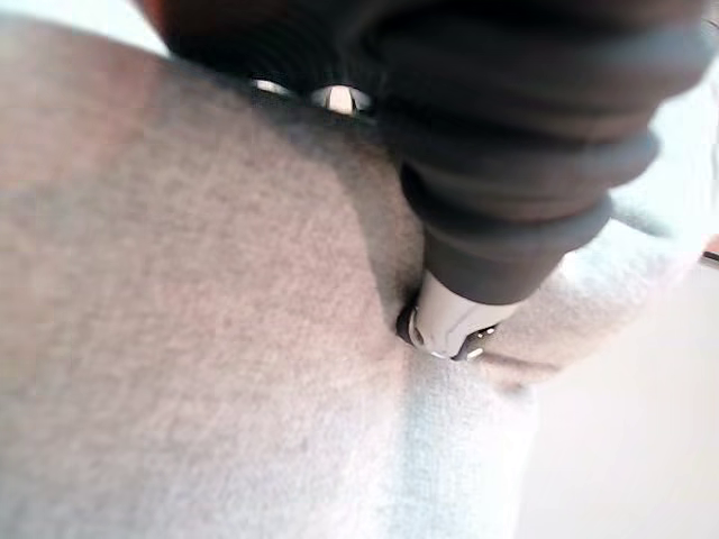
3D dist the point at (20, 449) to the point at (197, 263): 2.0 inches
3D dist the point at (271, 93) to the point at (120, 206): 1.6 inches
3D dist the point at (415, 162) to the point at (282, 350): 2.2 inches
